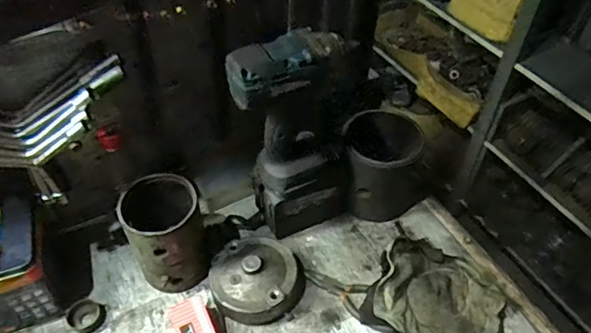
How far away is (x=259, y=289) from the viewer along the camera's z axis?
1.937 ft

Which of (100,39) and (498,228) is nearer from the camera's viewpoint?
(100,39)

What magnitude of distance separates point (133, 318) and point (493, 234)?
139.6 centimetres

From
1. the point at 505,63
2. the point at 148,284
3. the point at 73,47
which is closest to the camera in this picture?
the point at 73,47

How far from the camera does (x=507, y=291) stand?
64.3cm

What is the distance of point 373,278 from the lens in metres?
0.649

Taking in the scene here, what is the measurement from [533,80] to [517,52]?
0.295 ft

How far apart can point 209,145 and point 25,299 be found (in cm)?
28.8

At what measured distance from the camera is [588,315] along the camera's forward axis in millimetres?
1486

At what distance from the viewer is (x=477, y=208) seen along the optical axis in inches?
66.78

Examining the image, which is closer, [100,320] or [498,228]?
[100,320]

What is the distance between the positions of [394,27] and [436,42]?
219 mm

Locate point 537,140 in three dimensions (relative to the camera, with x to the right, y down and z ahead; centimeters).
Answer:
(69.6, -7.6, 140.0)

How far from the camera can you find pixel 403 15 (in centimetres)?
170.2

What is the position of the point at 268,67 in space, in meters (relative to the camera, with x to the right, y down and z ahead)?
(-0.027, -0.099, 0.484)

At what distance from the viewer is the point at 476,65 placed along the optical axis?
4.878ft

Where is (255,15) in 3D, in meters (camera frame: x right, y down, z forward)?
(-0.046, -0.171, 0.553)

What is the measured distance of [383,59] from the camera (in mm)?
1816

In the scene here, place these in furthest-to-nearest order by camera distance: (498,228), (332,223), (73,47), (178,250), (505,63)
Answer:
1. (498,228)
2. (505,63)
3. (332,223)
4. (178,250)
5. (73,47)

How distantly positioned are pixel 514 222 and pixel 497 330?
1.098m

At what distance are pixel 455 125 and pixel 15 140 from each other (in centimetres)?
137.8

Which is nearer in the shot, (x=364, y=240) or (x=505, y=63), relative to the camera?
(x=364, y=240)

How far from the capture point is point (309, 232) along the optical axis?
70.0 cm
